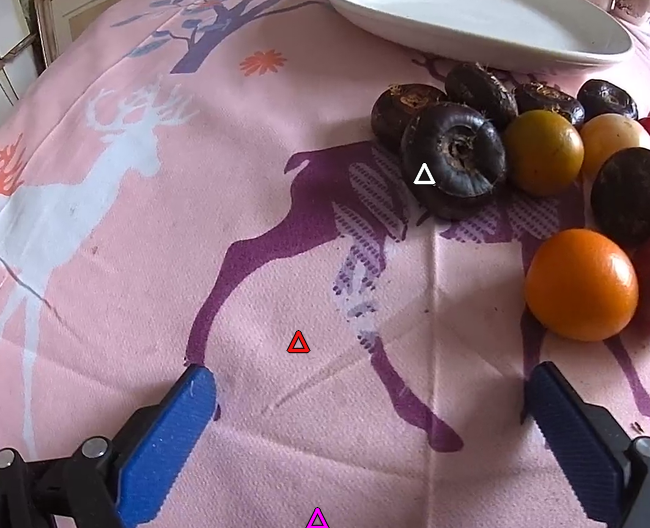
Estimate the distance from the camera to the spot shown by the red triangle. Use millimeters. 121
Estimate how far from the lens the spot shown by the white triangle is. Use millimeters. 128
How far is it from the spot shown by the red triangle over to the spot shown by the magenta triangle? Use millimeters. 57
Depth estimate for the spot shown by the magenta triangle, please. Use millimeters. 89
